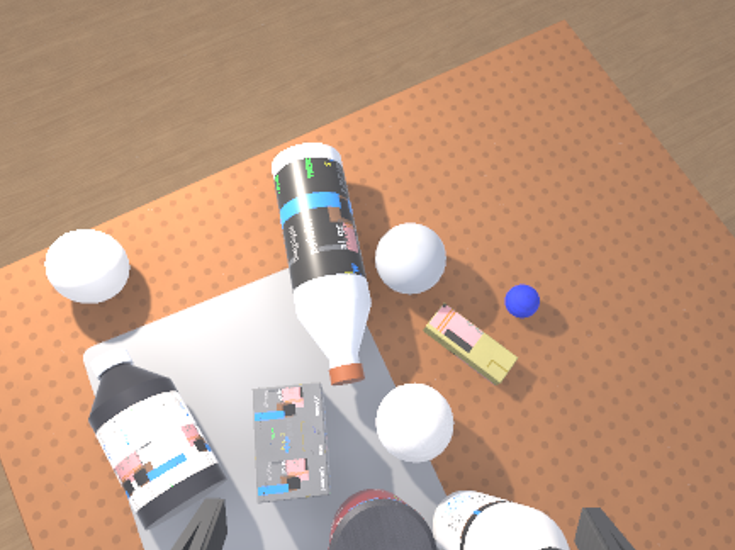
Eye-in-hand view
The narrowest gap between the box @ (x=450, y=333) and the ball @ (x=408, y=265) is 1.9 centimeters.
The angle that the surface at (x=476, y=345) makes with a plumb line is 90 degrees.
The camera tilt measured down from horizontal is 70 degrees.
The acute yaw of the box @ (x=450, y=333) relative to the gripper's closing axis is 36 degrees.
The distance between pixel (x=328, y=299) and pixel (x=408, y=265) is 7.8 centimeters.
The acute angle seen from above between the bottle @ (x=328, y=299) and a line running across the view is 79 degrees.
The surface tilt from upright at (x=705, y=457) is 90 degrees.
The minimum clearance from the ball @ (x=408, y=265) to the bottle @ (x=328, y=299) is 1.2 centimeters.
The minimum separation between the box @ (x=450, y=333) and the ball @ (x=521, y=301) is 3.4 centimeters.
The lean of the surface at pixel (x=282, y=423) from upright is 90 degrees.
